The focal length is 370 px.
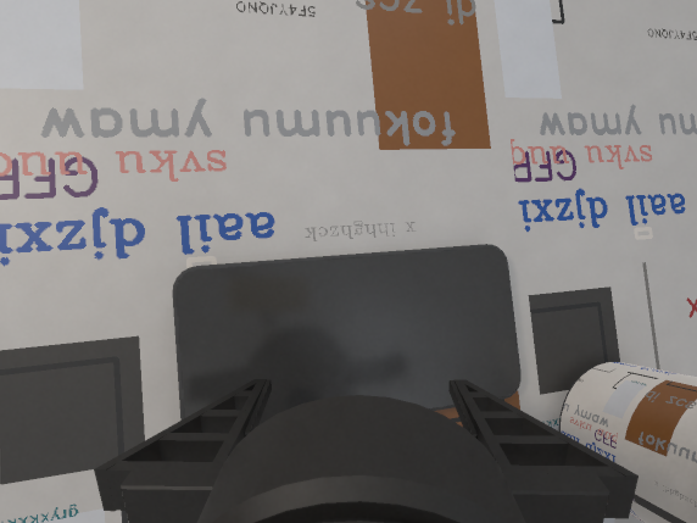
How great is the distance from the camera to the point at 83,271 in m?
0.150

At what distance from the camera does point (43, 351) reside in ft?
0.475

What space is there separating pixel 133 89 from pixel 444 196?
0.148 metres

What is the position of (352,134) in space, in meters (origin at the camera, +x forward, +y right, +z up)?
(0.178, 0.002, 0.060)

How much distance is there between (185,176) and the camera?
0.528 feet

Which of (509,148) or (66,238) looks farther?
(509,148)

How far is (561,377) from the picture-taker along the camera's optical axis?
0.621ft

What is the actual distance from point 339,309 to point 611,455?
128 mm

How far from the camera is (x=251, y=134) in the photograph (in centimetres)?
16.8

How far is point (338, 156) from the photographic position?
6.91 inches

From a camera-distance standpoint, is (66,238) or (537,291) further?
(537,291)

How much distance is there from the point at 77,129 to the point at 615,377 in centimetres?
26.0

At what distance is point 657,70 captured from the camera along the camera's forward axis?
219mm

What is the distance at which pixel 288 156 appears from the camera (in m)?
0.171

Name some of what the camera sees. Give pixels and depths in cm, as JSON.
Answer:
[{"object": "phone", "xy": [347, 327], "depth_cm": 16.1}]

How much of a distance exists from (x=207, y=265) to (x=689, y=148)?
27.4 centimetres

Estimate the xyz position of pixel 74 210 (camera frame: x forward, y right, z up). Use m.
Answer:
(0.151, -0.111, 0.021)
